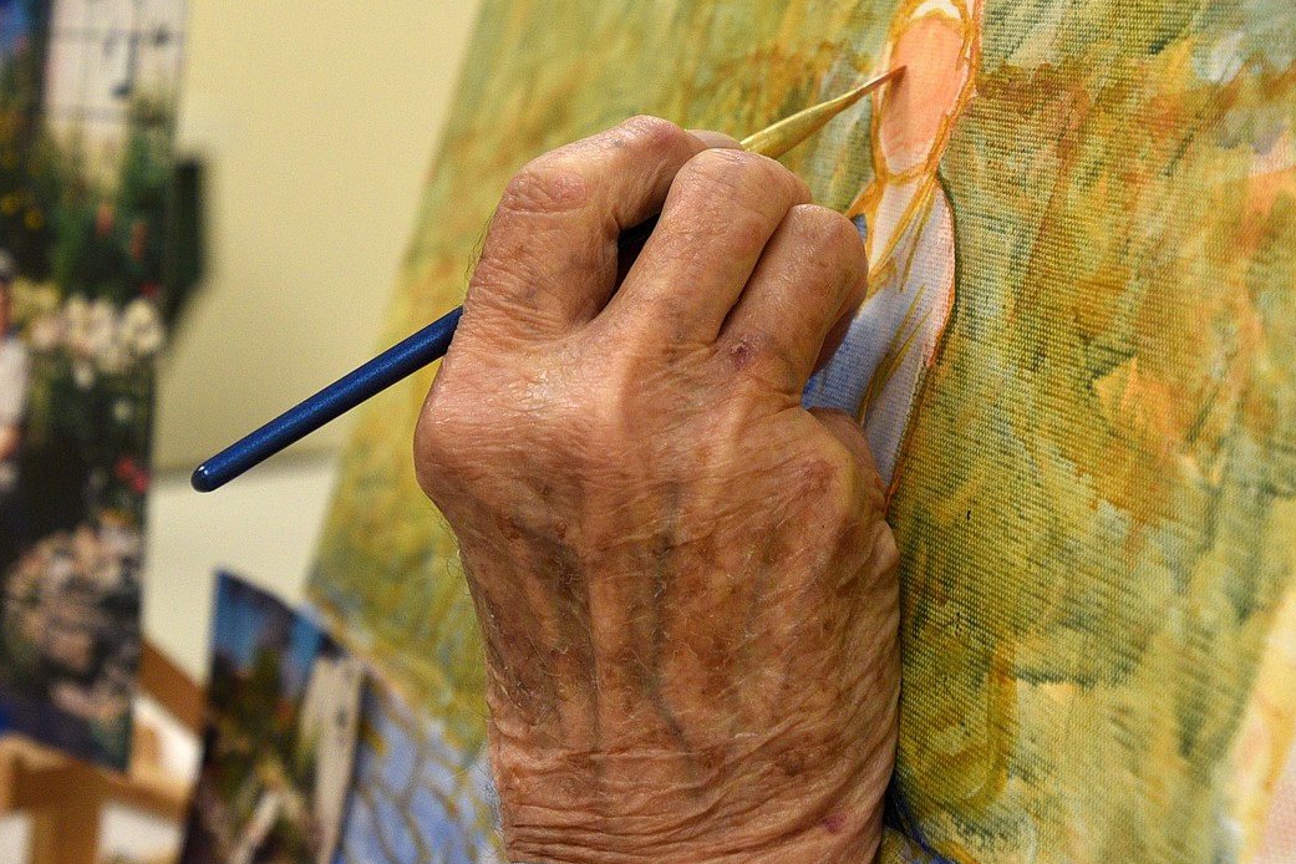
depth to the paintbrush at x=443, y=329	18 inches
